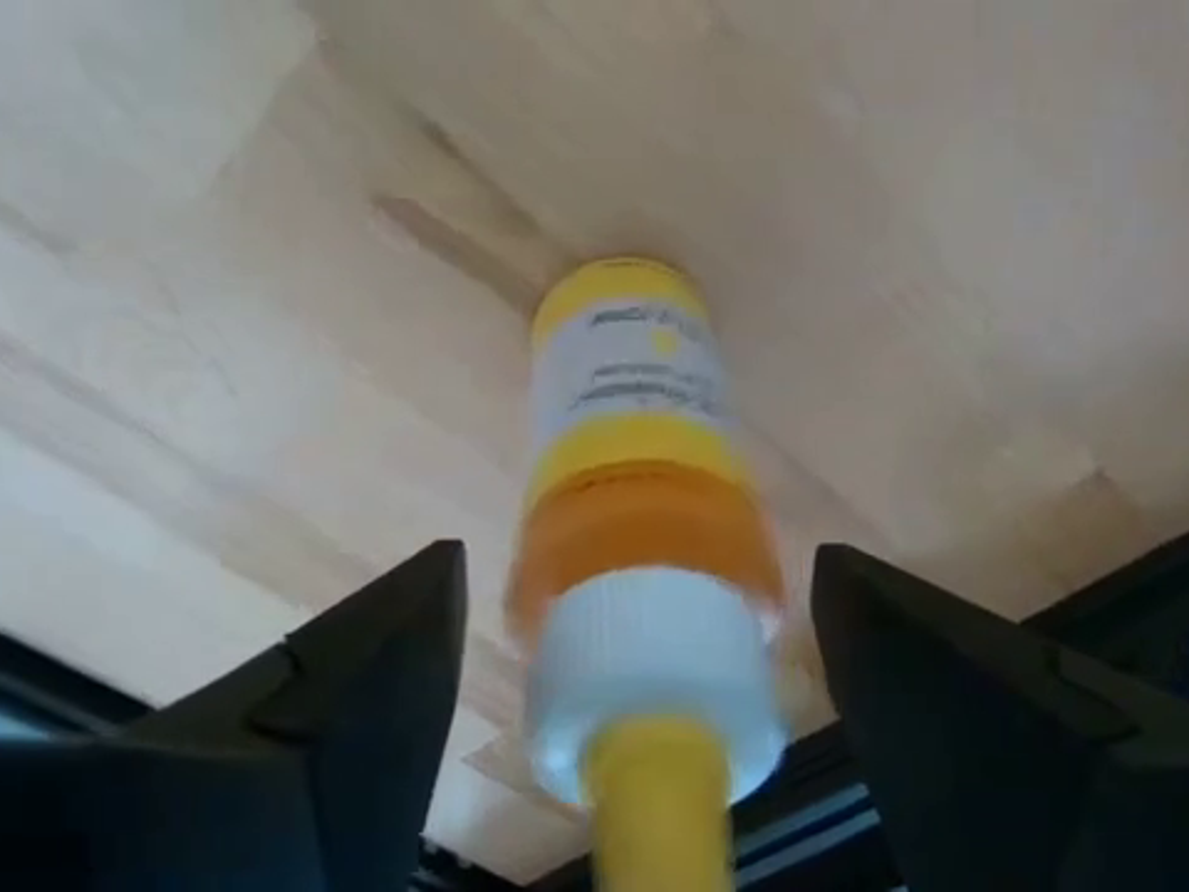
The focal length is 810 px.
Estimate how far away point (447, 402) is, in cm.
17.3
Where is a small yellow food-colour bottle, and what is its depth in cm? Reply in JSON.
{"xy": [645, 573], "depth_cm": 8.6}
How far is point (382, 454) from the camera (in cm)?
18.1
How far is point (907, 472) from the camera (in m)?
0.181
